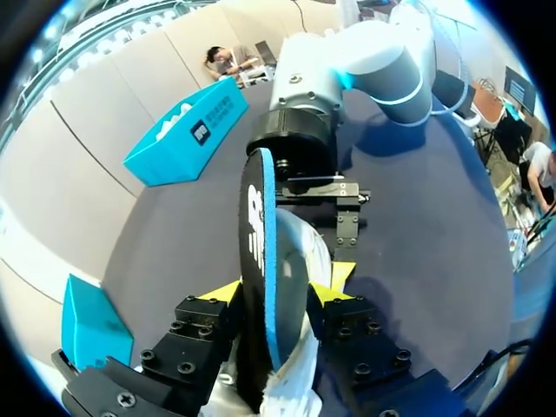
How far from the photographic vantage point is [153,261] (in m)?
0.324

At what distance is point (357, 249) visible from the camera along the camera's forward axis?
0.674 ft

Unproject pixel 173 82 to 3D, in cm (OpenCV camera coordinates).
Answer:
(-118.4, -148.8, 146.3)

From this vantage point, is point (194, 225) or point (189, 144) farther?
point (189, 144)

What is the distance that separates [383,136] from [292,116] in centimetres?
26.8

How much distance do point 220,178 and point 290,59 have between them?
10.95 inches

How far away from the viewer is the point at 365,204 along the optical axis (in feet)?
0.765

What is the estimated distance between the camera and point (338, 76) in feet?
0.604

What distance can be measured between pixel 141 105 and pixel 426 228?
2205 millimetres

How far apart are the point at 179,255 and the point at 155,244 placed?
4.25 inches

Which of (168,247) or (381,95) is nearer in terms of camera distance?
(381,95)

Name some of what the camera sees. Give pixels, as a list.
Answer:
- insole (258, 261)

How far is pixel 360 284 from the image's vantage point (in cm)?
18.2

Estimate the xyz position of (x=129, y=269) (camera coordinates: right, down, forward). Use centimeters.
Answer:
(-38.1, 14.7, 34.4)

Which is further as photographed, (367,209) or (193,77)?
(193,77)

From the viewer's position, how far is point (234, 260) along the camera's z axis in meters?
0.258

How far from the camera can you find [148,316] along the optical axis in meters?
0.249

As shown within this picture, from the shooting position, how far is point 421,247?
172 mm
